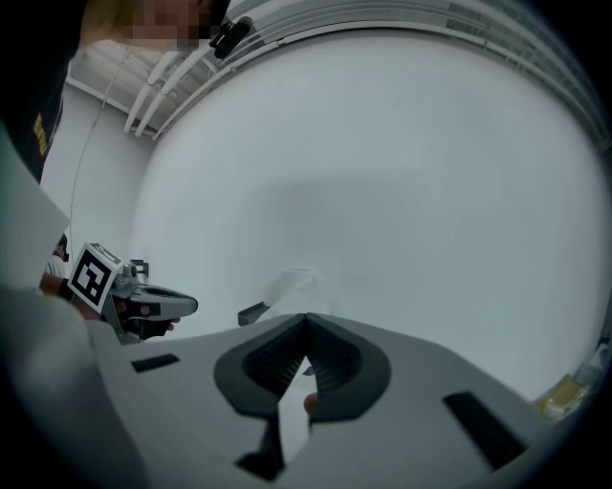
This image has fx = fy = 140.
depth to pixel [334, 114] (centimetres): 30.6
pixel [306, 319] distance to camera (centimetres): 10.2
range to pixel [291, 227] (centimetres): 31.2
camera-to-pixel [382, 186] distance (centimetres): 25.6
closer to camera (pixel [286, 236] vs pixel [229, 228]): pixel [286, 236]
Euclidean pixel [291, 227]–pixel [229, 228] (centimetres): 19.6
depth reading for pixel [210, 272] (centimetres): 39.0
